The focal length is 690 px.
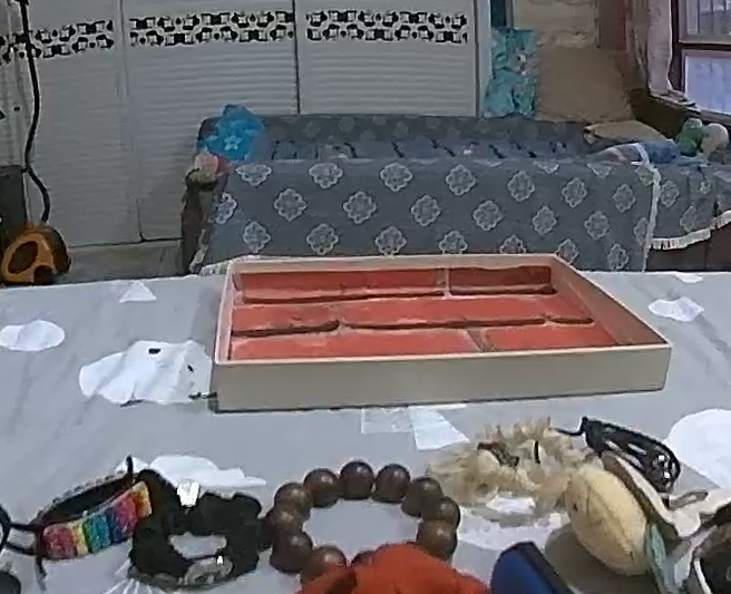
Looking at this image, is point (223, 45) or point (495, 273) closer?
point (495, 273)

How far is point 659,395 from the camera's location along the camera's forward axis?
1.567 feet

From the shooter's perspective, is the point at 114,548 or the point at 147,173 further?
the point at 147,173

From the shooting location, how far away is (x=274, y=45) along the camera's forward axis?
11.673 feet

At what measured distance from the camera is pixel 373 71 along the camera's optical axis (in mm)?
3700

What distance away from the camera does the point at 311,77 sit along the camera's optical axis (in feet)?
11.977

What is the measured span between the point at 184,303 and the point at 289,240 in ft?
3.824

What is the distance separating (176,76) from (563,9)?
7.685ft

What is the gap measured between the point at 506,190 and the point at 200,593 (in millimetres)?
1712

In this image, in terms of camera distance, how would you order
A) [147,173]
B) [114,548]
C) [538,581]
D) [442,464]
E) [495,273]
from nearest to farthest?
1. [538,581]
2. [114,548]
3. [442,464]
4. [495,273]
5. [147,173]

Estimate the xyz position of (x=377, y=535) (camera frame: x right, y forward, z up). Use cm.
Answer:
(0.9, 32.7, -11.7)

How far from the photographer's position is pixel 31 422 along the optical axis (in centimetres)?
40.8

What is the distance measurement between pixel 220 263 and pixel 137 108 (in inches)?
85.56

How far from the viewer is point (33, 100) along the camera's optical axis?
10.373ft

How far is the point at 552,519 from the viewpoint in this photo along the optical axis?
13.34 inches

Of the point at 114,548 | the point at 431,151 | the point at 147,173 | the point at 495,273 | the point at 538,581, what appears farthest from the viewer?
the point at 147,173

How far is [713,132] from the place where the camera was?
9.983 ft

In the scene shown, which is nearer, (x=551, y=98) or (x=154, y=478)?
(x=154, y=478)

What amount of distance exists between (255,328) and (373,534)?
0.290m

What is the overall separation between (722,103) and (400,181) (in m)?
2.555

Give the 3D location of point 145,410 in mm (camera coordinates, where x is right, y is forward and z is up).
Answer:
(-145, 436, -76)

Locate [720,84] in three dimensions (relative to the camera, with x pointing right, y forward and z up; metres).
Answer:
(2.022, 3.322, 1.169)

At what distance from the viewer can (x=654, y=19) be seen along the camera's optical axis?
3379 mm
